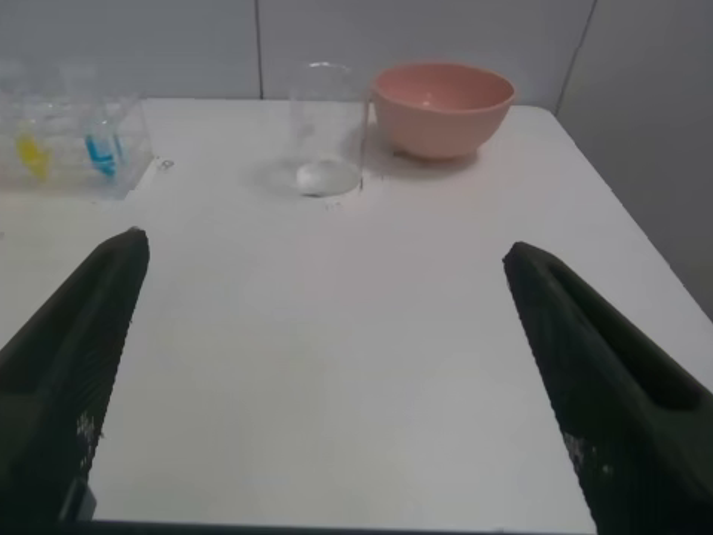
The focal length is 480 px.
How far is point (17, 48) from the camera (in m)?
0.662
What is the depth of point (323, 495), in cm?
26.1
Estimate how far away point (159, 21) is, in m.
0.621
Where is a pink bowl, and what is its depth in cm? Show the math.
Pixel: (435, 125)
Edge pixels: (376, 111), (507, 111)
Apparent size = 507 - 376 = 131 px
Actual size ≈ 12.6 cm
Depth = focal length × actual size / apparent size = 480 × 12.6 / 131 = 46.2 cm
